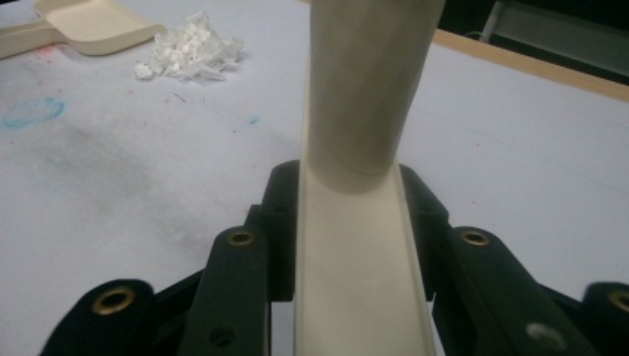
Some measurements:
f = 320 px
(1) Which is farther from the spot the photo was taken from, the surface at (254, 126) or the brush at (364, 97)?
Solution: The surface at (254, 126)
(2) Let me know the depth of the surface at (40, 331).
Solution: 17.7cm
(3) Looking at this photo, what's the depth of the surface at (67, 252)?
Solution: 20.8cm
